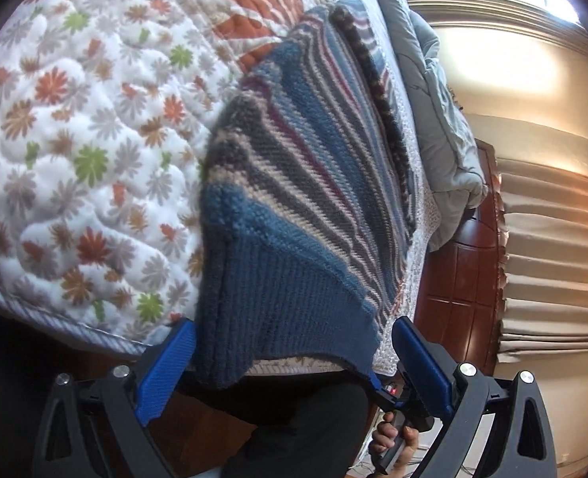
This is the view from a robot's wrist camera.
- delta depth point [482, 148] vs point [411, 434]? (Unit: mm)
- 1093 mm
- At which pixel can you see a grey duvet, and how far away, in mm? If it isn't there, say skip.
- [445, 138], 837 mm
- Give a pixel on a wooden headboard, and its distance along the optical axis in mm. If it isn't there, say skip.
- [461, 265], 1147 mm
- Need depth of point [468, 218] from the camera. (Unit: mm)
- 1241 mm
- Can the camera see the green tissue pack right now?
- no
